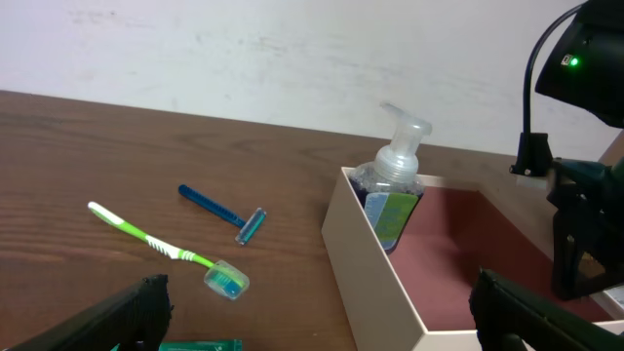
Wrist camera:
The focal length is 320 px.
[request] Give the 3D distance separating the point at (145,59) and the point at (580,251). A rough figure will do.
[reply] Best guess: 61 cm.
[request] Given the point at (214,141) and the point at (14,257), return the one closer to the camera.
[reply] The point at (14,257) is closer to the camera.
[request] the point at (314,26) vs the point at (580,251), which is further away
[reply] My answer is the point at (314,26).
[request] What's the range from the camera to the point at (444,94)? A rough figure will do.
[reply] 66 cm from the camera.
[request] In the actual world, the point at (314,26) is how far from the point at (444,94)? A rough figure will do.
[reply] Best guess: 31 cm.
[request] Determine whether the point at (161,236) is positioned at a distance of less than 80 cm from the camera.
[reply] yes
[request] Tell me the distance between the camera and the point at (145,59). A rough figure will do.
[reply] Around 51 cm.
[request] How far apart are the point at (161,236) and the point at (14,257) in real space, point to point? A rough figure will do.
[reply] Straight line: 11 cm.
